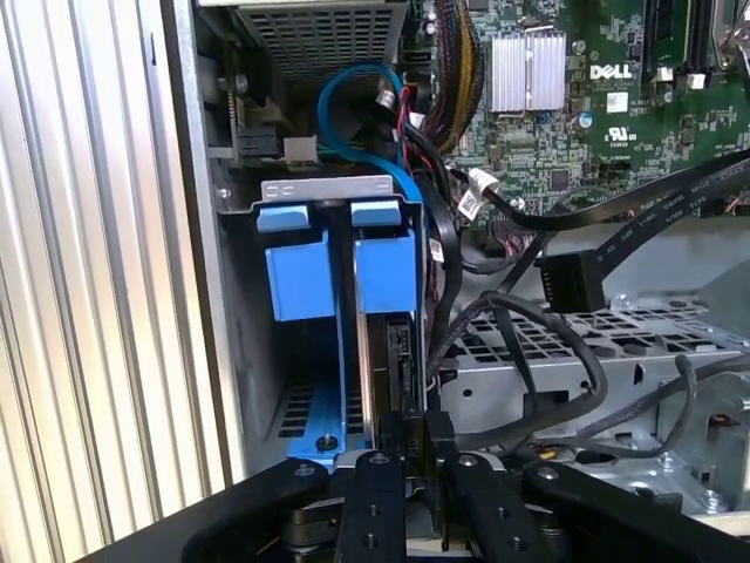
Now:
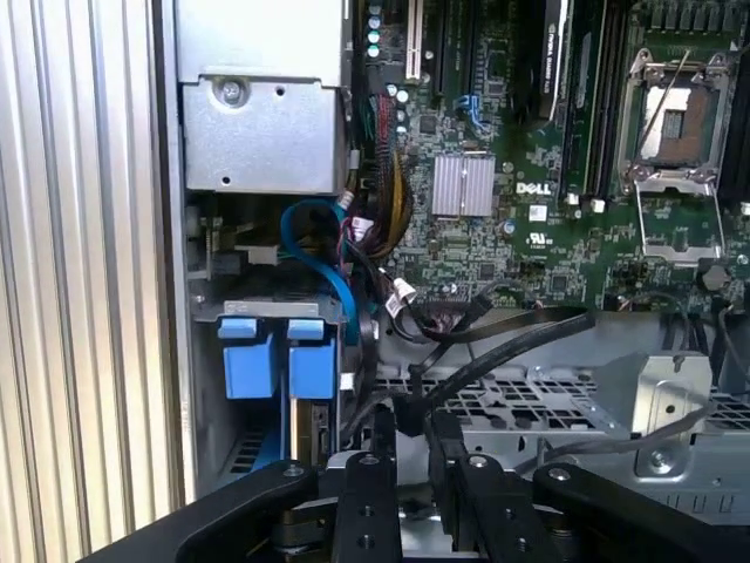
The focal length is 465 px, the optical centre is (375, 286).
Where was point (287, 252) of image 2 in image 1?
[329, 147]
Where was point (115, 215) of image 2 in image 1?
[108, 151]
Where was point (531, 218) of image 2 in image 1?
[609, 110]
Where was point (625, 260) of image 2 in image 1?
[725, 153]
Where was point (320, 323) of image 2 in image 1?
[395, 203]
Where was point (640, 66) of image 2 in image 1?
out of view
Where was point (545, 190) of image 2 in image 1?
[625, 73]
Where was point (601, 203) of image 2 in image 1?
[701, 77]
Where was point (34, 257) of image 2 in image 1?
[16, 210]
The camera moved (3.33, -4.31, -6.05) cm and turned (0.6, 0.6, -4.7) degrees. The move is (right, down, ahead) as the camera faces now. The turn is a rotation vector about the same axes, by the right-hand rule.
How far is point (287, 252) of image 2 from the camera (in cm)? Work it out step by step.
In image 1: (329, 147)
Lens distortion: small
Corrected for the turn = (329, 147) rotated by (-0.6, -0.6, 4.7) degrees = (336, 149)
Shift in y = 149 − 252 = -103 px
Pixels from centre = 149 − 286 = -137 px
Depth = (focal length × move down − pixels from centre × move ahead) / shift = (465 × (-4.31) − (-137) × (-6.05)) / (-103) = (-2004.15 − 828.85) / (-103) = -2833 / (-103) = 27.5 cm
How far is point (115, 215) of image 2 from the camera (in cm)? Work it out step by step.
In image 1: (108, 151)
Lens distortion: small
Corrected for the turn = (108, 151) rotated by (-0.6, -0.6, 4.7) degrees = (114, 134)
Shift in y = 134 − 215 = -81 px
Pixels from centre = 134 − 286 = -152 px
Depth = (focal length × move down − pixels from centre × move ahead) / shift = (465 × (-4.31) − (-152) × (-6.05)) / (-81) = (-2004.15 − 919.6) / (-81) = -2923.75 / (-81) = 36.1 cm
